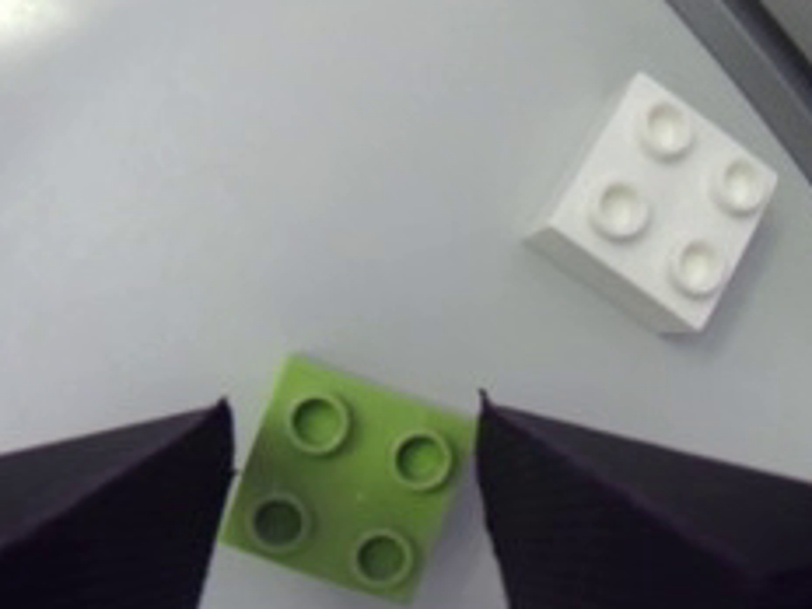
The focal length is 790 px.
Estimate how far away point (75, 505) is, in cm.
6.1
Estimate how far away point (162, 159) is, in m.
0.140
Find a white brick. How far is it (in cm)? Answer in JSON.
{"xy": [656, 201], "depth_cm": 12.2}
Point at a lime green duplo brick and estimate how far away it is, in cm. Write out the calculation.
Location: (355, 477)
Edge pixels: (254, 448), (447, 514)
Size in the image = sqrt((447 - 254)**2 + (514 - 448)**2) = 204 px
Physical size ~ 3.1 cm
Depth = focal length * physical size / size in the image = 790 * 3.1 / 204 = 12.0 cm
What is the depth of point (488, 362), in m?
0.136
